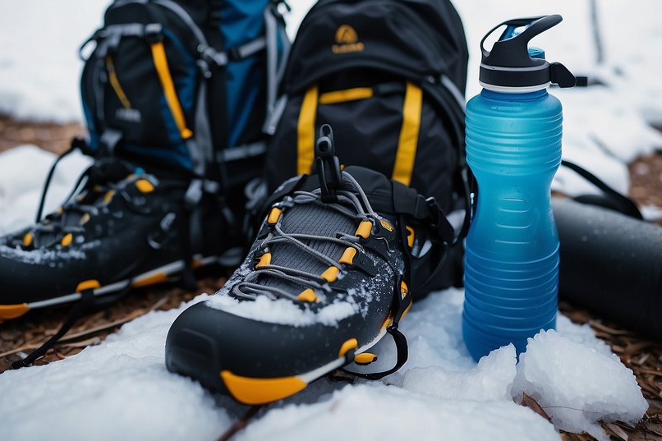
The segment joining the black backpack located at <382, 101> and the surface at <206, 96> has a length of 20.0 cm.
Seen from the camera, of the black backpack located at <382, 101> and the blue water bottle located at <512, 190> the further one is the black backpack.
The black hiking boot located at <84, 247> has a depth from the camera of 55.8 cm.
